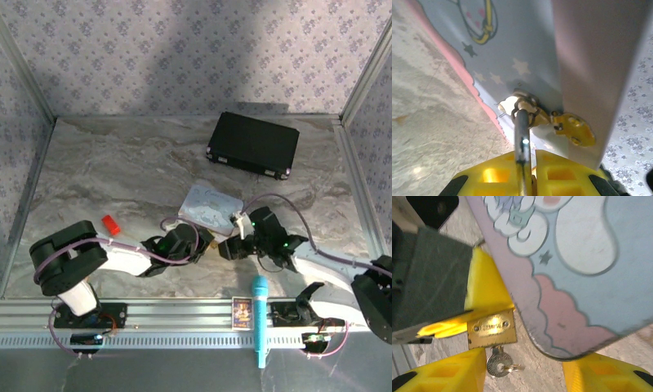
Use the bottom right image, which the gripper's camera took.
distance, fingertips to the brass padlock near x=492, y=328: 1 inch
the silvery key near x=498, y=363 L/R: Left
